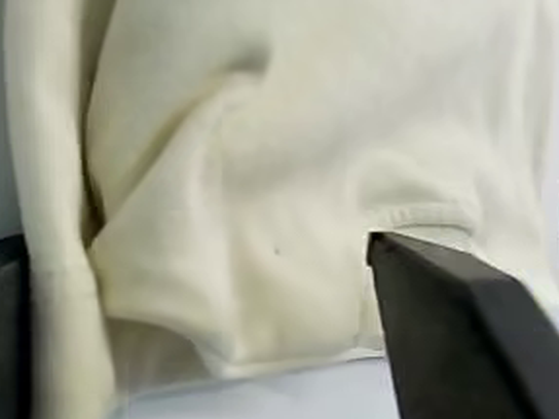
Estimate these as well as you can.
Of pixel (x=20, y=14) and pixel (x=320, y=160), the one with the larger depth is pixel (x=320, y=160).
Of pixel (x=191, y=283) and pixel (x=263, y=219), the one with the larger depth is pixel (x=263, y=219).
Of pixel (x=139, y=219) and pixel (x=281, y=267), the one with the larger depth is pixel (x=281, y=267).
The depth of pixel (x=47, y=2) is 8 centimeters.
